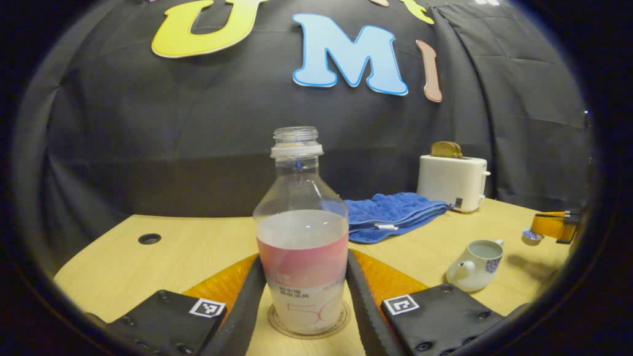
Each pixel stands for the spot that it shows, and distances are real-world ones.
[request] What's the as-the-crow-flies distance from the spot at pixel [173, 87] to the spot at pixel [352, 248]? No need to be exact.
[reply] 608mm
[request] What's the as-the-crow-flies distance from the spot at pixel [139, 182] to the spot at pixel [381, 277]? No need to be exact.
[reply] 587mm
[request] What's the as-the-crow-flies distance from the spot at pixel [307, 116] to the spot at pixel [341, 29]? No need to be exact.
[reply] 391mm
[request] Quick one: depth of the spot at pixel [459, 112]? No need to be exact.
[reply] 691mm
